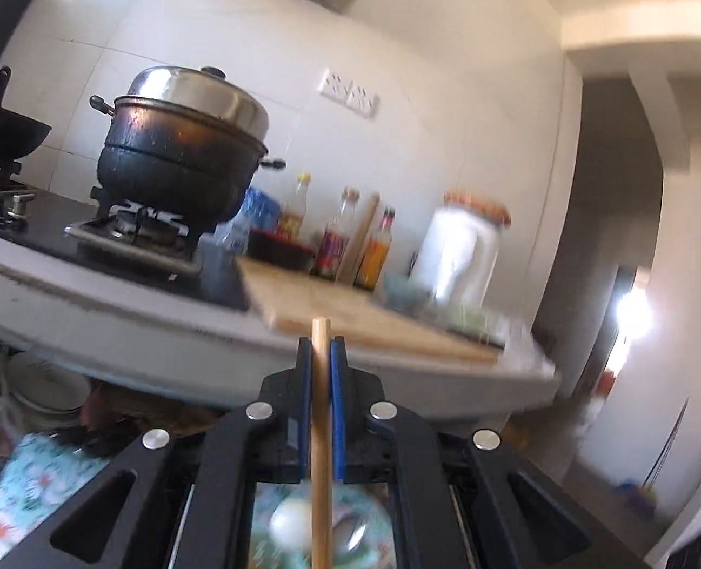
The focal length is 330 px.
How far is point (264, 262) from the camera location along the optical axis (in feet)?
2.207

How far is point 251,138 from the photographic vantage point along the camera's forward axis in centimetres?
44.7

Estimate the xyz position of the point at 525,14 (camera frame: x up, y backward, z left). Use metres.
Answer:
(1.349, -1.097, -0.946)

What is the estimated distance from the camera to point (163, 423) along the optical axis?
0.517m

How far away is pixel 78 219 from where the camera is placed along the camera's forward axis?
0.426m

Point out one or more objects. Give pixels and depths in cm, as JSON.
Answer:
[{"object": "plain wooden chopstick", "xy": [321, 463], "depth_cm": 10.6}]

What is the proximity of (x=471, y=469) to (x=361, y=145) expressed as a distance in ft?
3.137

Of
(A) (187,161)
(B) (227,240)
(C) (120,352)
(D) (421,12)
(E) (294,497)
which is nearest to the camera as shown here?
(C) (120,352)

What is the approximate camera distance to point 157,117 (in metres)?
0.353

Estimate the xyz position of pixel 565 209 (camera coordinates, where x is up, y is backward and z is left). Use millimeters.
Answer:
(386, -1505, -1185)

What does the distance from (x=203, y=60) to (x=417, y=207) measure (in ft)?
2.579

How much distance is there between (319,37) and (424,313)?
826 mm

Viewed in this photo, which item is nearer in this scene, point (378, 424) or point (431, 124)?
point (378, 424)

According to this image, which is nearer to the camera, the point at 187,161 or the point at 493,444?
the point at 493,444

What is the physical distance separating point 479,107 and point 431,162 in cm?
35.8

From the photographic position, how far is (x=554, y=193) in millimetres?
1421

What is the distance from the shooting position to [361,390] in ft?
0.308

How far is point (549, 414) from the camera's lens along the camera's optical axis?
300.4cm
